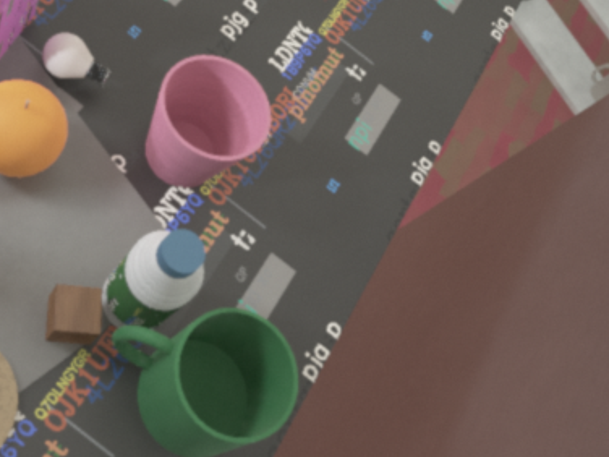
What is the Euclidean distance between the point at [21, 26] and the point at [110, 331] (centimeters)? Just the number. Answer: 26.1
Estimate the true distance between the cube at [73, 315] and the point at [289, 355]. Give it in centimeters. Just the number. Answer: 15.1
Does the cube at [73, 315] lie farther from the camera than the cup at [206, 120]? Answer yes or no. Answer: No.
